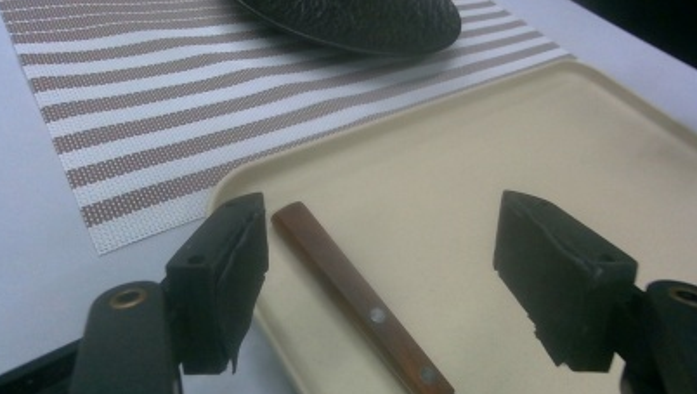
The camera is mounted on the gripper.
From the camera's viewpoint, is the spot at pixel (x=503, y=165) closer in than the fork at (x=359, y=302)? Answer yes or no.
no
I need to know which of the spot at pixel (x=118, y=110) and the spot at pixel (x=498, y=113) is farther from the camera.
The spot at pixel (x=498, y=113) is further.
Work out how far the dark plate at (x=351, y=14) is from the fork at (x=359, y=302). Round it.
About 25 centimetres, straight-line.
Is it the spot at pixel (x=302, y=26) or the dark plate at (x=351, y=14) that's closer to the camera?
The spot at pixel (x=302, y=26), it seems.
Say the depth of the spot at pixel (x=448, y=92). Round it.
Roughly 28 centimetres from the viewpoint.
